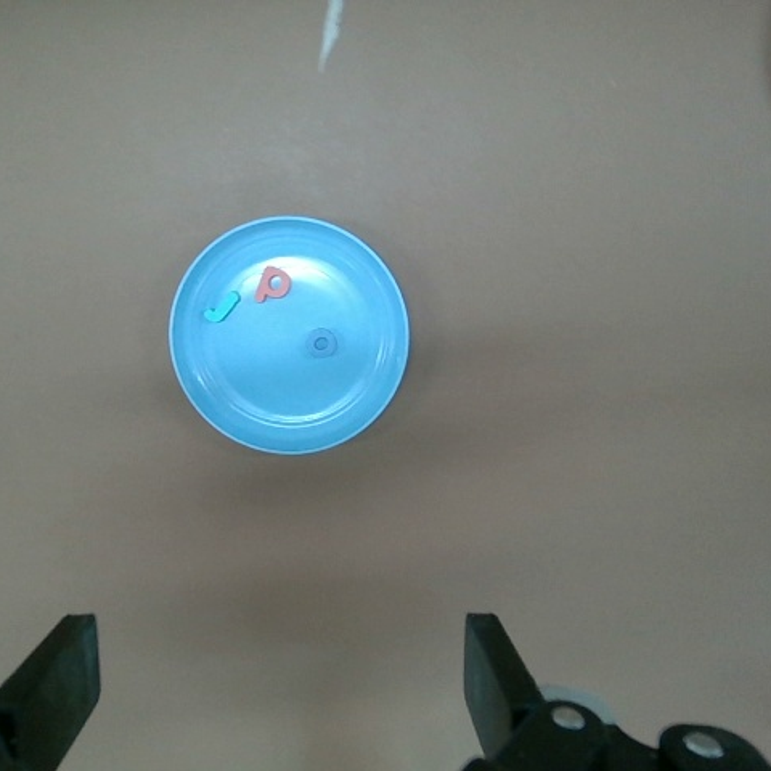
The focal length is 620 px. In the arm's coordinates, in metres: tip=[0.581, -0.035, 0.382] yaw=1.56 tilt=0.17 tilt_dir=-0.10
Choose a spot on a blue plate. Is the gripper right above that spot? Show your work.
Blue plate: pixel (288, 330)
Spot straight below the gripper: (317, 353)
Error right in the picture ≈ -0.023 m
Error up in the picture ≈ 0.020 m
Picture right, in the arm's axes = (cos(yaw), sin(yaw)) = (cos(1.56), sin(1.56)) = (0.011, 1.000)
Picture up, in the arm's axes = (-sin(yaw), cos(yaw)) = (-1.000, 0.011)
Move = error right × picture right + error up × picture up = -0.023 × (0.011, 1.000) + 0.020 × (-1.000, 0.011) = (-0.020, -0.023) m
Goal = tip + move = (0.581, -0.035) + (-0.020, -0.023) = (0.561, -0.058) m
Length of the move = √((-0.020)² + (-0.023)²) = 0.030 m
Lined up (within 0.02 m)? 0.030 ≥ 0.02, so no
